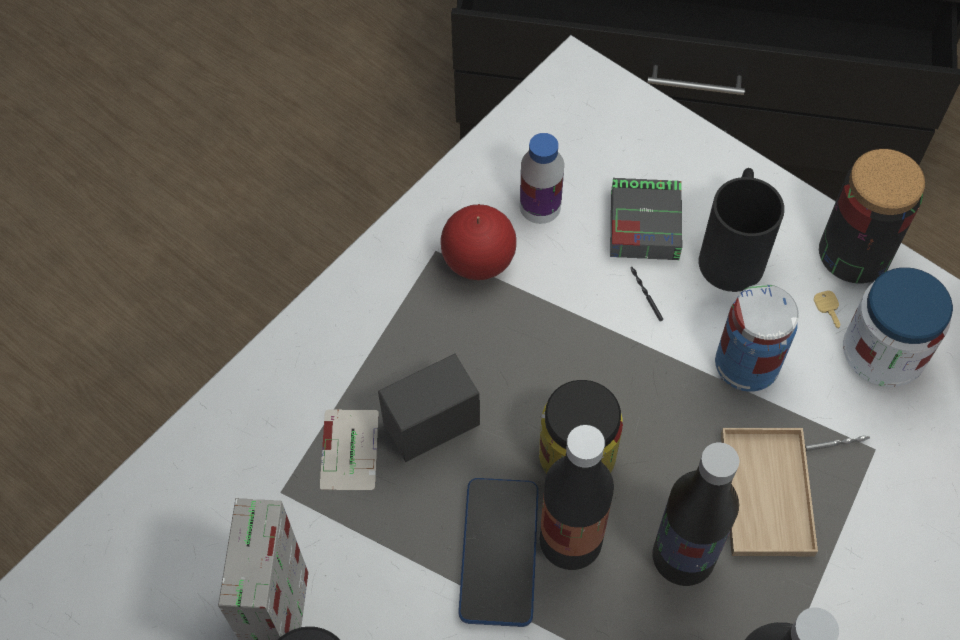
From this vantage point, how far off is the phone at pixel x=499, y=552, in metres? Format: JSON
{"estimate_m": 1.26}
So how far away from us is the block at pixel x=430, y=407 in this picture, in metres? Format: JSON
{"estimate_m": 1.26}
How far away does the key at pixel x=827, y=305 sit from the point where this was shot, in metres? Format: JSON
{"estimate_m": 1.40}
